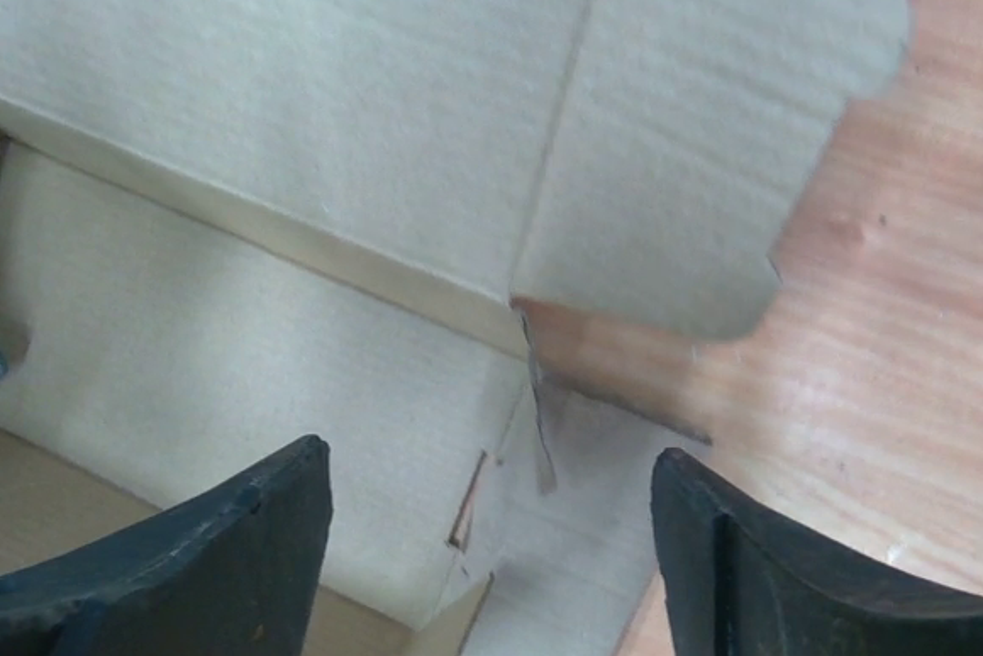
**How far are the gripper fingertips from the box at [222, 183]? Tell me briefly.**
The gap from the gripper tips to the box at [222, 183] is around 0.080 m.

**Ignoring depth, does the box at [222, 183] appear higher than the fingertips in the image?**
Yes.

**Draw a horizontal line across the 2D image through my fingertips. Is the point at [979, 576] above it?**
No.

